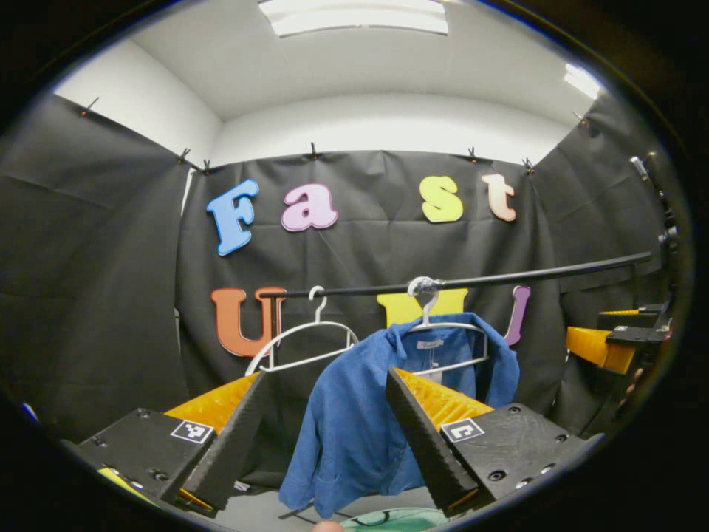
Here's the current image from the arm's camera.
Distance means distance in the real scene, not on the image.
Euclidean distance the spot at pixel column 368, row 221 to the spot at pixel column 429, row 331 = 567mm
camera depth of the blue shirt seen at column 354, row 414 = 282mm
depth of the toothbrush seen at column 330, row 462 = no toothbrush in this image
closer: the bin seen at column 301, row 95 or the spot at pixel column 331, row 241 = not in the image
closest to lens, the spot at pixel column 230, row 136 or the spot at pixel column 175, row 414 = the spot at pixel column 175, row 414
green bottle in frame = no
